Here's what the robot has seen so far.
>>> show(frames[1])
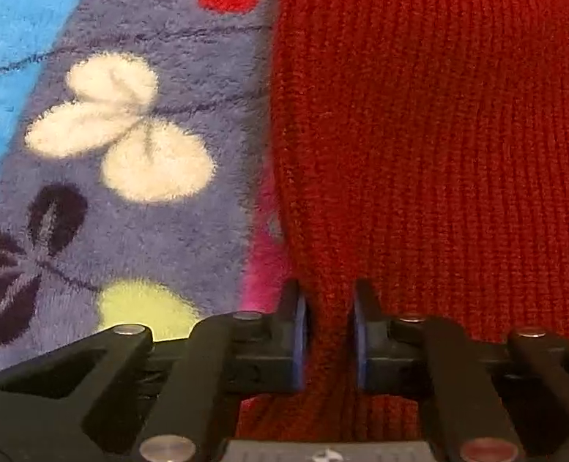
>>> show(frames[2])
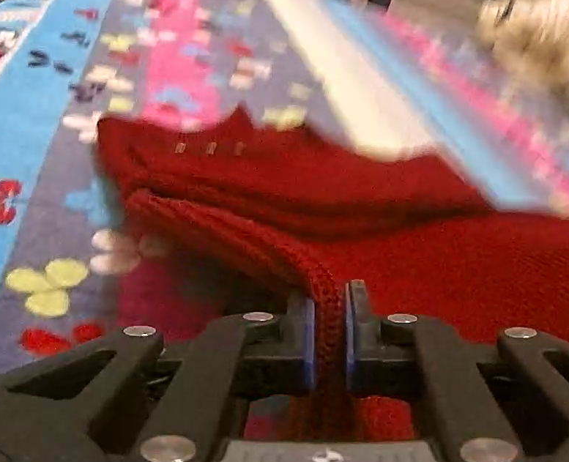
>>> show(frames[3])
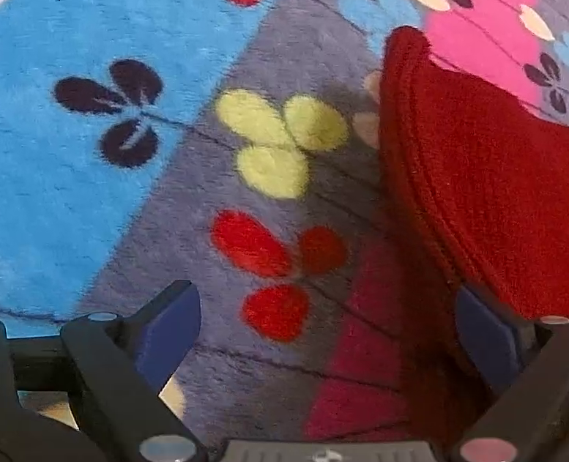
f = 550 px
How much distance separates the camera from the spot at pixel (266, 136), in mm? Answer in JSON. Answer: {"answer_mm": 266}
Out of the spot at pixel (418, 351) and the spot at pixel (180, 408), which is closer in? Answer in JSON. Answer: {"answer": "spot at pixel (180, 408)"}
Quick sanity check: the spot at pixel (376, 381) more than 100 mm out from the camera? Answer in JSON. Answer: {"answer": true}
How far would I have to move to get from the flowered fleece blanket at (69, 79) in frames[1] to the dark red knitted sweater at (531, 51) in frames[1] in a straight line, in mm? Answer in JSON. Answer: {"answer_mm": 196}
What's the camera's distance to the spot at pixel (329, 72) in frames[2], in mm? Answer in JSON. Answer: {"answer_mm": 1089}
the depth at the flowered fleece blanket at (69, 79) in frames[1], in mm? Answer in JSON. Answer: {"answer_mm": 213}
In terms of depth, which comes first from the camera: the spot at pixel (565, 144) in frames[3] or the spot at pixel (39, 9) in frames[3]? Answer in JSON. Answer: {"answer": "spot at pixel (39, 9) in frames[3]"}
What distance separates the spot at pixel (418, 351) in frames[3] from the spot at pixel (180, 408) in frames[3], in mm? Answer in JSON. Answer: {"answer_mm": 118}
